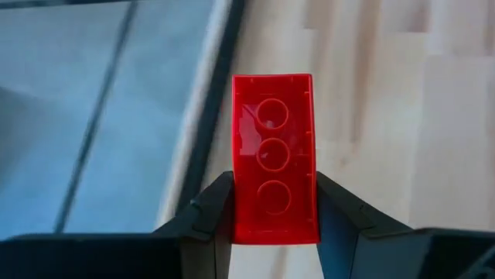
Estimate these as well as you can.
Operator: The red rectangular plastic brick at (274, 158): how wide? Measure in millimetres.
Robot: roughly 31 millimetres
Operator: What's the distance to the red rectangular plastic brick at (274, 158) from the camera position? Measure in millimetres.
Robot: I'd estimate 95 millimetres.
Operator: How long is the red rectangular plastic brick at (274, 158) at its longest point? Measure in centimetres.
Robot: It comes to about 6.4 centimetres.
